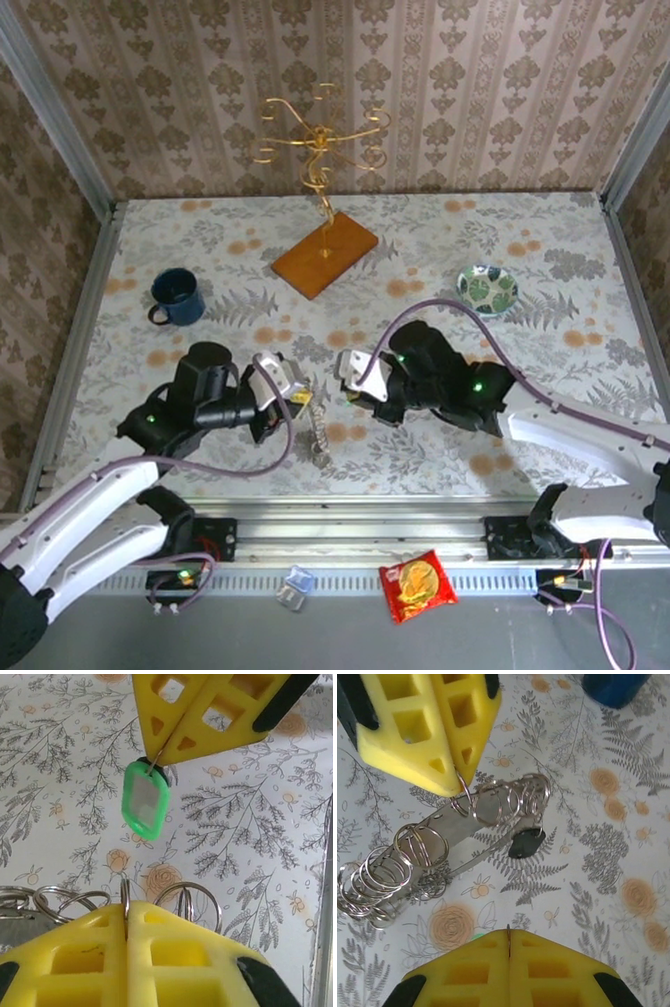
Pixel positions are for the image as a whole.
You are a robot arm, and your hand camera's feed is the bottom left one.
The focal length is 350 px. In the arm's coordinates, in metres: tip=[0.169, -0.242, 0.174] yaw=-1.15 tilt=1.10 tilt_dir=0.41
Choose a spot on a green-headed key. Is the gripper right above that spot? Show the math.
Green-headed key: at (146, 802)
Spot straight below the gripper: (126, 997)
Gap right in the picture ≈ 0.009 m
Gap up in the picture ≈ 0.053 m
Picture right, in the arm's axes = (cos(yaw), sin(yaw)) = (cos(-1.15), sin(-1.15)) = (0.408, -0.913)
Picture up, in the arm's axes = (-sin(yaw), cos(yaw)) = (0.913, 0.408)
Move = gap right × picture right + gap up × picture up = 0.009 × (0.408, -0.913) + 0.053 × (0.913, 0.408) = (0.052, 0.013) m
Goal = tip + move = (0.169, -0.242) + (0.052, 0.013) = (0.221, -0.229) m
Length of the move = √(0.052² + 0.013²) = 0.054 m
Lined up (within 0.02 m)? 0.054 ≥ 0.02, so no
